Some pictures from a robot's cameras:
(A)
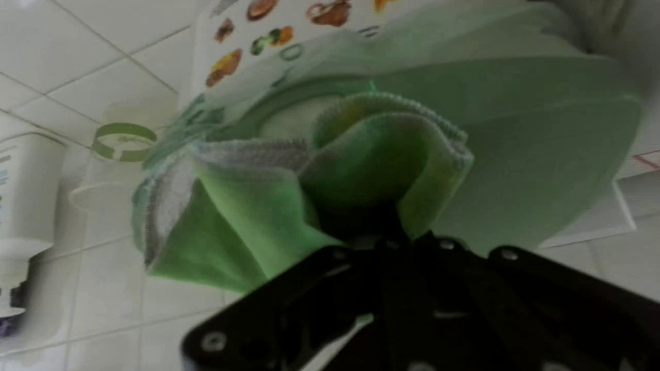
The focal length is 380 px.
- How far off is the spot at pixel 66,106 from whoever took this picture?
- 41.3 cm
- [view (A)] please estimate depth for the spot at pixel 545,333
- 7.8 cm
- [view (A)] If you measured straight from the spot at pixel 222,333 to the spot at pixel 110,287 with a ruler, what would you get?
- 45.6 cm
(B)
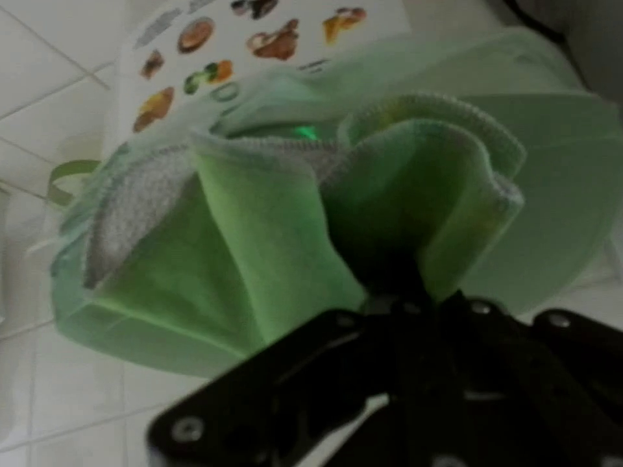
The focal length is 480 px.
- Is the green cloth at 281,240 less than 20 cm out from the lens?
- yes
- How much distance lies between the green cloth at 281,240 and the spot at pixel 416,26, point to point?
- 12.6 cm
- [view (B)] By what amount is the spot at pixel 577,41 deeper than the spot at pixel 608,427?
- 24.7 cm
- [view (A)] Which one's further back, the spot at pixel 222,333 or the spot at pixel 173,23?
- the spot at pixel 173,23
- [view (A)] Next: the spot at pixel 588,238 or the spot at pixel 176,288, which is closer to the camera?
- the spot at pixel 588,238
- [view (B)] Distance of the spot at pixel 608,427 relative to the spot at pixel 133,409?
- 42.8 cm
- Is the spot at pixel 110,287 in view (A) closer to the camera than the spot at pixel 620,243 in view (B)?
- no
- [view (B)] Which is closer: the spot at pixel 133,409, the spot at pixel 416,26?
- the spot at pixel 416,26
